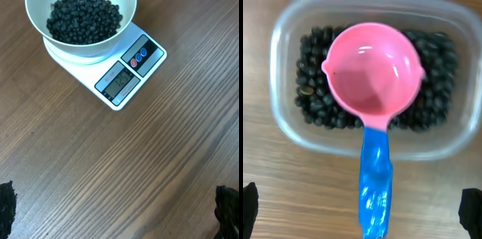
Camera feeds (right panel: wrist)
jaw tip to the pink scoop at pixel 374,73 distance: 0.114 m
